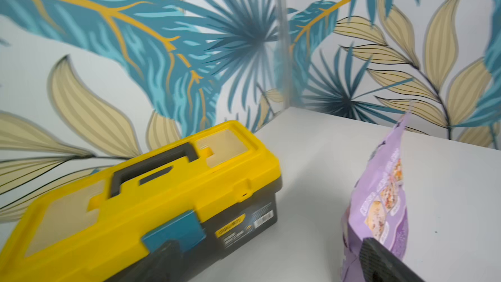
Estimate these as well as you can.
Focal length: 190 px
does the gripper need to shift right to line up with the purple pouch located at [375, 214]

yes

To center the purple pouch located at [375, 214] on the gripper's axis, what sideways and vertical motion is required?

Move the gripper 12.0 cm right and 7.9 cm down.

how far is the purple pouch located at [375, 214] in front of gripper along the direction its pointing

Looks like 9.2 cm.

